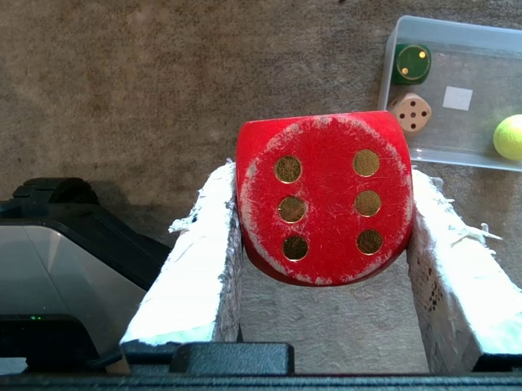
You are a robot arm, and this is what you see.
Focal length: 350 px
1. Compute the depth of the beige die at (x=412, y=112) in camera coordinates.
Around 48.5 centimetres.
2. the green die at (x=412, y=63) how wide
Maybe 5.0 centimetres.
